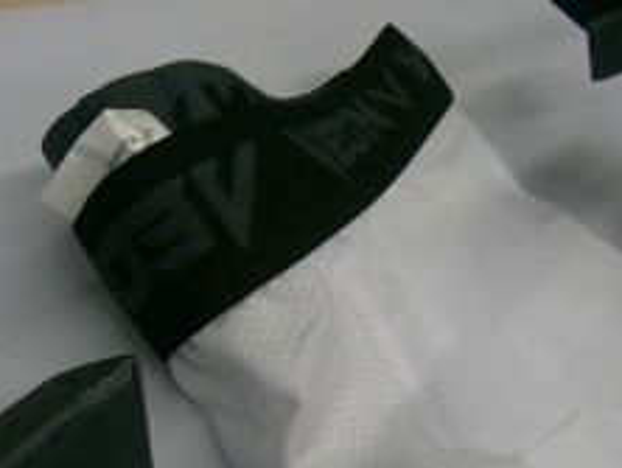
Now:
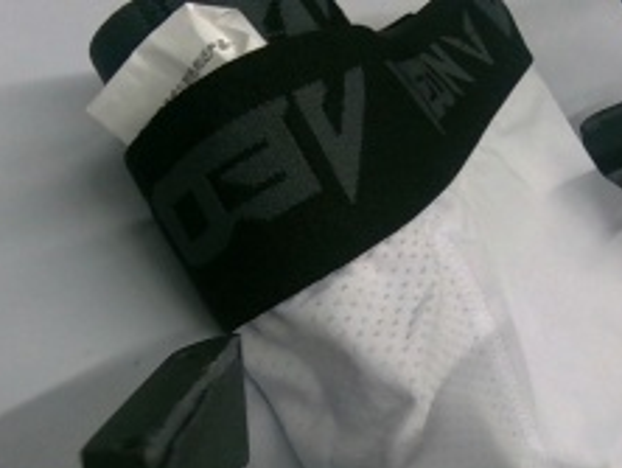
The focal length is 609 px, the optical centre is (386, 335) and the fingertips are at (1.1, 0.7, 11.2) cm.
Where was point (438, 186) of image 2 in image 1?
[334, 227]
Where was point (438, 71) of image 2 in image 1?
[358, 122]
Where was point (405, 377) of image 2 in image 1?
[291, 385]
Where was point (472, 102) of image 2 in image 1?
[389, 146]
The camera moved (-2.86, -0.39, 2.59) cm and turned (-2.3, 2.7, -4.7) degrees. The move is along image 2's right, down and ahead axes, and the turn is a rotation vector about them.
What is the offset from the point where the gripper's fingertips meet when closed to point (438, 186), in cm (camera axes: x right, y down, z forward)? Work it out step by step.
Match in image 1: (334, 227)
Lens distortion: small
Corrected for the turn = (334, 227) rotated by (2.3, -2.7, 4.7) degrees = (315, 196)
Shift in x = 315 − 438 = -123 px
Pixels from centre = 315 − 386 = -71 px
Depth = (focal length × move right − pixels from centre × move ahead) / shift = (609 × (-2.86) − (-71) × 2.59) / (-123) = (-1741.74 − (-183.89)) / (-123) = -1557.85 / (-123) = 12.7 cm
Right of the camera = (x − centre x) × depth / focal length = (438 − 386) × 12.7 / 609 = 1.1 cm
Down from the camera = (y − centre y) × depth / focal length = (186 − 335) × 12.7 / 609 = -3.1 cm
Offset = (right, down, depth) − fingertips = (1.1, -3.1, 12.7) − (1.1, 0.7, 11.2) = (0.0, -3.8, 1.5) cm
If I closed now, would that point be between the fingertips? no
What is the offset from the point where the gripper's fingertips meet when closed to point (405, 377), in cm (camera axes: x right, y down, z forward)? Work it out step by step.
Match in image 1: (291, 385)
Lens distortion: small
Corrected for the turn = (291, 385) rotated by (2.3, -2.7, 4.7) degrees = (259, 352)
Shift in x = 259 − 405 = -146 px
Pixels from centre = 259 − 386 = -127 px
Depth = (focal length × move right − pixels from centre × move ahead) / shift = (609 × (-2.86) − (-127) × 2.59) / (-146) = (-1741.74 − (-328.93)) / (-146) = -1412.81 / (-146) = 9.7 cm
Right of the camera = (x − centre x) × depth / focal length = (405 − 386) × 9.7 / 609 = 0.3 cm
Down from the camera = (y − centre y) × depth / focal length = (377 − 335) × 9.7 / 609 = 0.7 cm
Offset = (right, down, depth) − fingertips = (0.3, 0.7, 9.7) − (1.1, 0.7, 11.2) = (-0.8, 0.0, -1.5) cm
If I closed now, would that point be between the fingertips? yes
